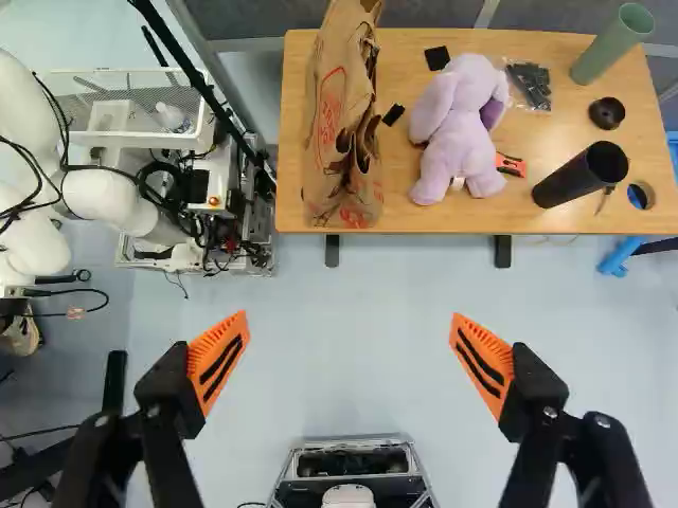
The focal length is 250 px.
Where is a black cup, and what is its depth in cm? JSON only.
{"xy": [606, 159], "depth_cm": 49.7}
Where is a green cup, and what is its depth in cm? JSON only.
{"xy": [606, 53], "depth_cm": 57.5}
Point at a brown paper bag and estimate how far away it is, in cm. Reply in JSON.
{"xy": [352, 78], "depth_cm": 36.9}
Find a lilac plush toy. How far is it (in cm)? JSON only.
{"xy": [462, 105], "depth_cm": 52.0}
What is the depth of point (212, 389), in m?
0.133
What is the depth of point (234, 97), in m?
0.994
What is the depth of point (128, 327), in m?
1.323
